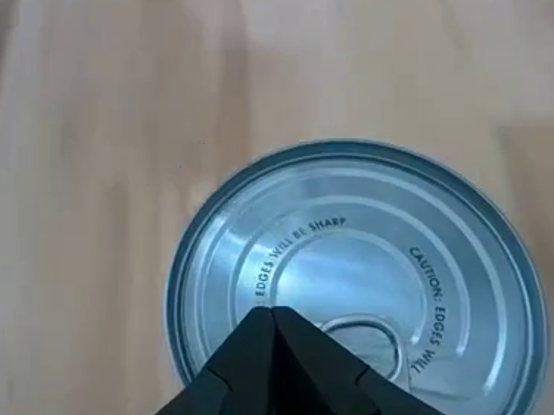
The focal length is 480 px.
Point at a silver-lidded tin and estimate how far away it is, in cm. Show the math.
Position in the image: (348, 231)
Edge pixels: (178, 248), (542, 297)
Apparent size = sqrt((542 - 178)^2 + (297 - 248)^2) = 367 px
True size ≈ 8.7 cm
Depth = focal length * true size / apparent size = 480 * 8.7 / 367 = 11.4 cm
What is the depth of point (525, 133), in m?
0.157
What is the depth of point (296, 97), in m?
0.169
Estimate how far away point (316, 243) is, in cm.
11.7
